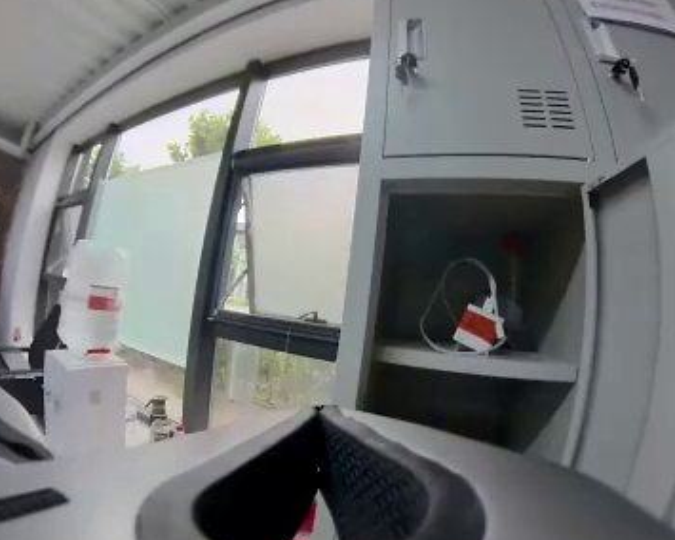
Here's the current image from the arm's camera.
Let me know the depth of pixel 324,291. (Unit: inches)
around 49.8 in
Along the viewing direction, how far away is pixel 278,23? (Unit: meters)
around 1.215 m
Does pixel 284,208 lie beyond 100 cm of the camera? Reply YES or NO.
YES
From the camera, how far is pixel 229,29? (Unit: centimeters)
around 124.8 cm
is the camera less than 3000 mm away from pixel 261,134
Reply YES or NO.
YES
